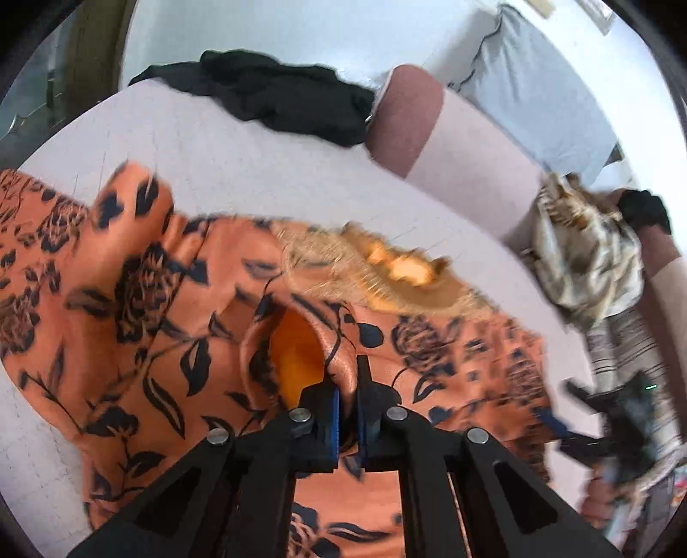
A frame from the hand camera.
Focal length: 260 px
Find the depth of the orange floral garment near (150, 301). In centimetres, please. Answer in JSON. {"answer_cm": 12.6}
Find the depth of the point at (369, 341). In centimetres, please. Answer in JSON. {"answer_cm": 19.4}
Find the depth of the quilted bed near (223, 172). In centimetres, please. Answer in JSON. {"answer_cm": 23.6}
